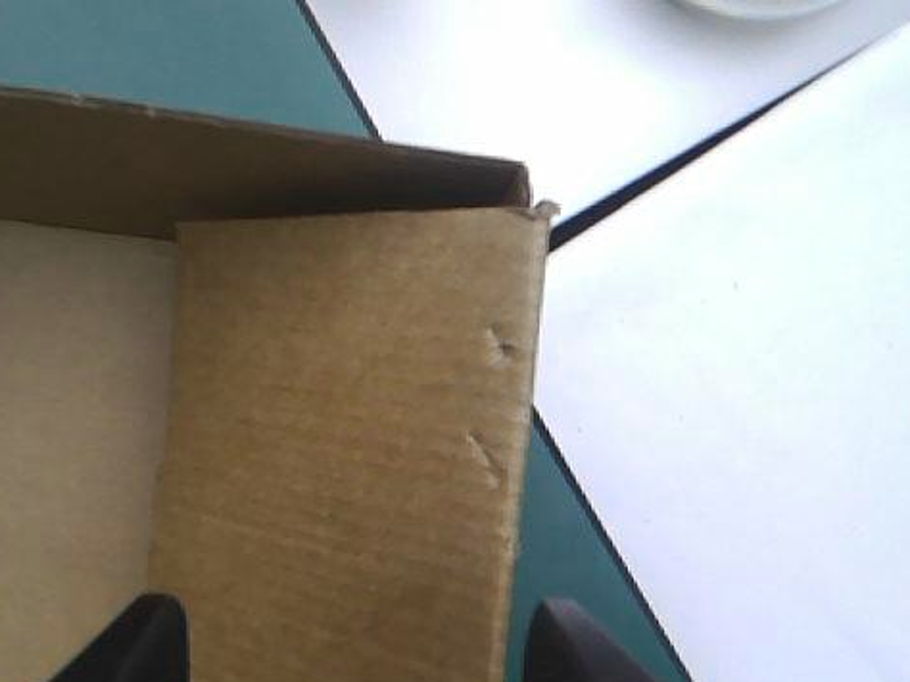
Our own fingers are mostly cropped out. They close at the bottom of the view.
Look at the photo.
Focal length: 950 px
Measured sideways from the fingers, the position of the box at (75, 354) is 8 centimetres to the left.
